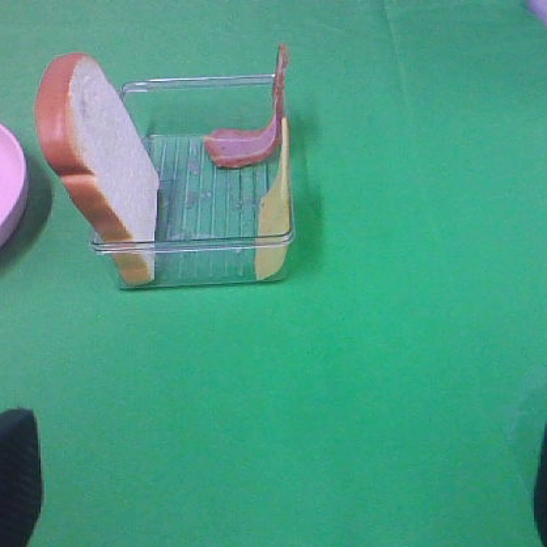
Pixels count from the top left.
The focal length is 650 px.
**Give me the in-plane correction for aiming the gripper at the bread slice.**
Left: 11.5 cm and up: 1.9 cm

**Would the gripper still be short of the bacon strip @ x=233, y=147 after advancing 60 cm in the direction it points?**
No

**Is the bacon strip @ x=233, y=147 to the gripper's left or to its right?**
Left

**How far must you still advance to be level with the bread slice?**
29.8 cm

